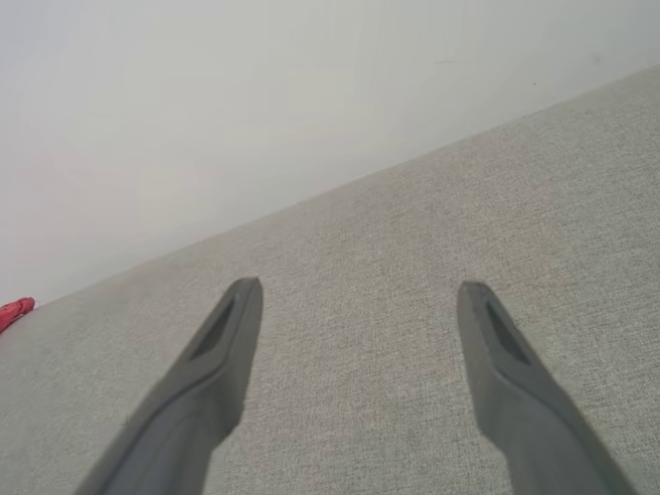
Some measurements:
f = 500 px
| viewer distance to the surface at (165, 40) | 21 inches |
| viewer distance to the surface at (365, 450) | 9 inches |
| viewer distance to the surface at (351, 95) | 22 inches |
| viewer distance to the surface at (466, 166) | 15 inches |
